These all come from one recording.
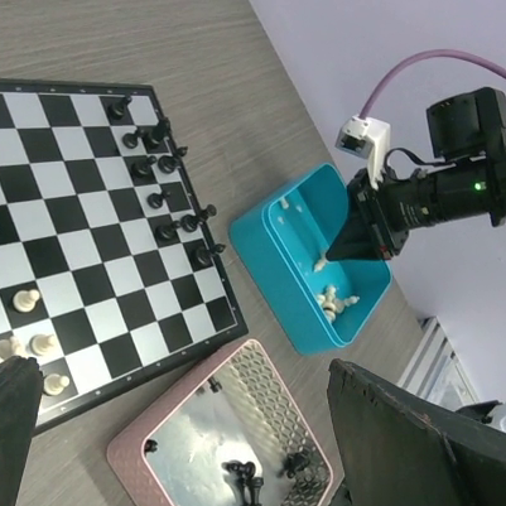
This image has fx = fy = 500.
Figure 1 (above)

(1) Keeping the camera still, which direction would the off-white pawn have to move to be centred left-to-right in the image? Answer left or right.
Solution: Right.
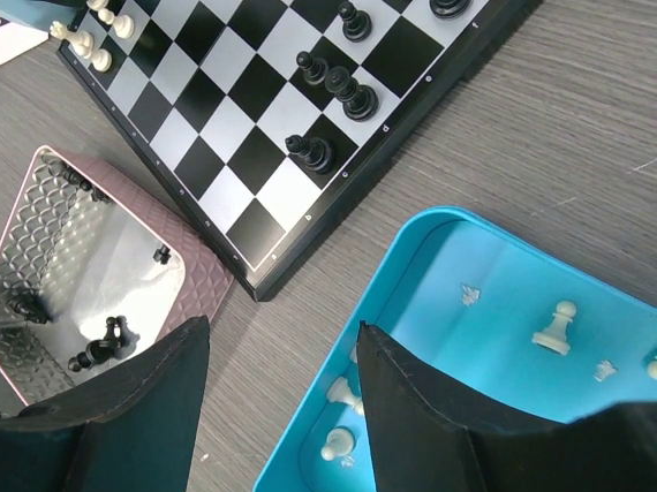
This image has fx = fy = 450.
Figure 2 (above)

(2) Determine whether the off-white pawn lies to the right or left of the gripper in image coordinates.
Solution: Right.
